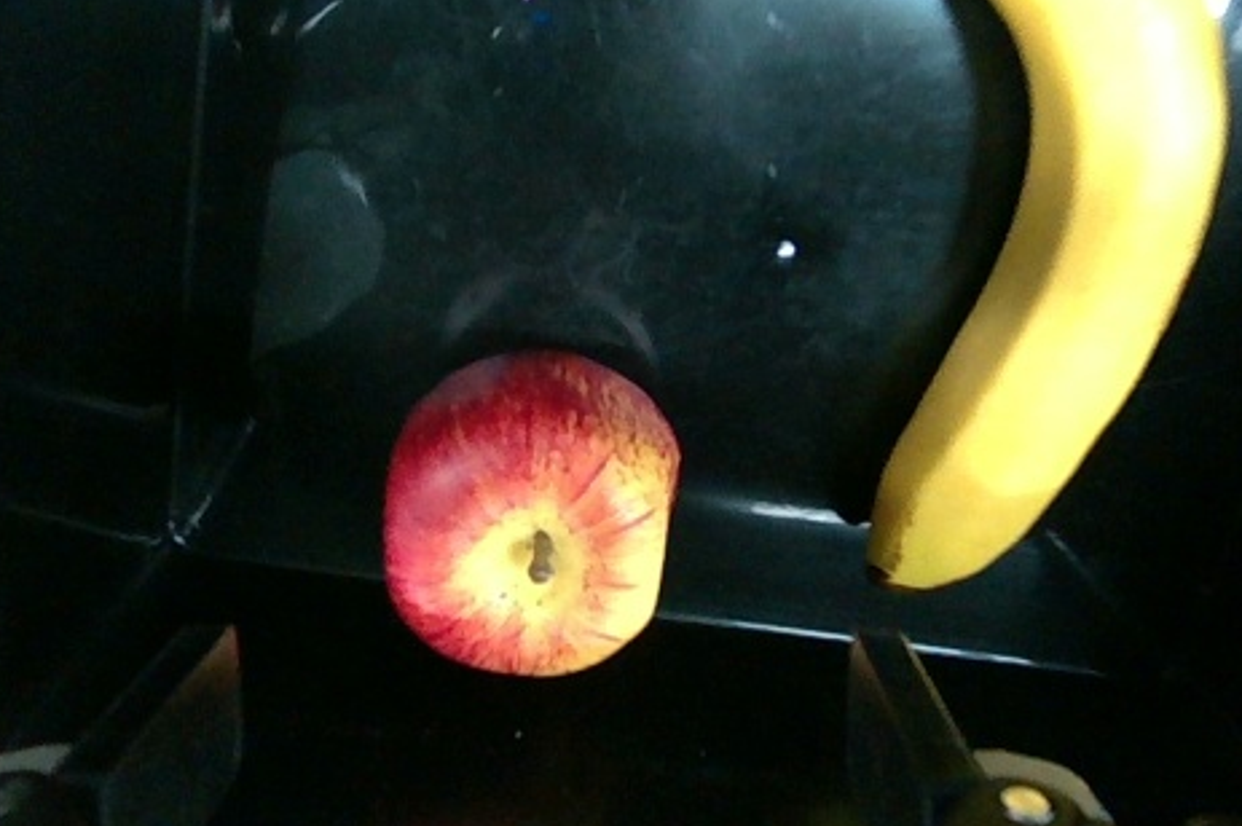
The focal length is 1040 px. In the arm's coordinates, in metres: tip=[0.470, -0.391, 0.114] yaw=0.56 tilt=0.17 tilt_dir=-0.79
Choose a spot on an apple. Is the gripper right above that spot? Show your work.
Apple: at (532, 510)
Going straight down, the gripper lands at: (549, 526)
Offset right in the picture ≈ -0.004 m
Offset up in the picture ≈ 0.004 m
Picture right, in the arm's axes = (cos(yaw), sin(yaw)) = (cos(0.56), sin(0.56)) = (0.847, 0.531)
Picture up, in the arm's axes = (-sin(yaw), cos(yaw)) = (-0.531, 0.847)
Move = offset right · picture right + offset up · picture up = -0.004 · (0.847, 0.531) + 0.004 · (-0.531, 0.847) = (-0.006, 0.001) m
Target = tip + move = (0.470, -0.391) + (-0.006, 0.001) = (0.464, -0.390) m
Distance to move = √((-0.006)² + 0.001²) = 0.006 m
Lined up (within 0.02 m)? 0.006 < 0.02, so yes
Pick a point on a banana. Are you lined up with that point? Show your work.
Banana: at (1071, 175)
Going straight down, the gripper lands at: (549, 526)
Offset right in the picture ≈ 0.121 m
Offset up in the picture ≈ 0.066 m
Picture right, in the arm's axes = (cos(yaw), sin(yaw)) = (cos(0.56), sin(0.56)) = (0.847, 0.531)
Picture up, in the arm's axes = (-sin(yaw), cos(yaw)) = (-0.531, 0.847)
Move = offset right · picture right + offset up · picture up = 0.121 · (0.847, 0.531) + 0.066 · (-0.531, 0.847) = (0.067, 0.120) m
Target = tip + move = (0.470, -0.391) + (0.067, 0.120) = (0.537, -0.271) m
Distance to move = √(0.067² + 0.120²) = 0.137 m
Lined up (within 0.02 m)? 0.137 ≥ 0.02, so no
